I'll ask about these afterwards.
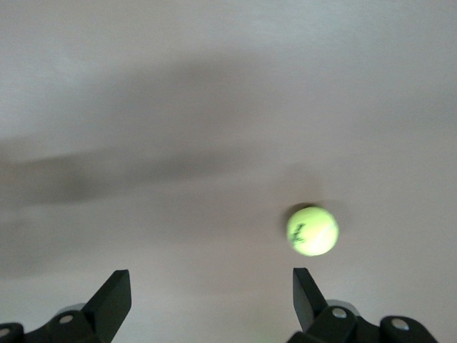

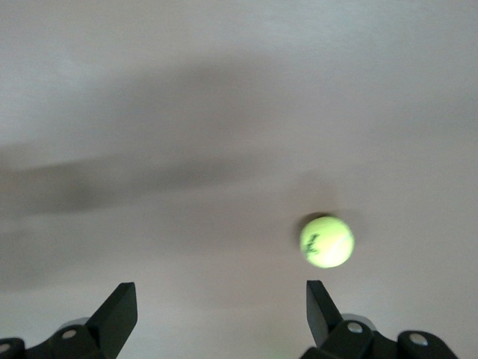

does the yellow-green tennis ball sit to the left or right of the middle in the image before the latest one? Right.
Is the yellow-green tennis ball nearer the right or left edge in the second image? Right.
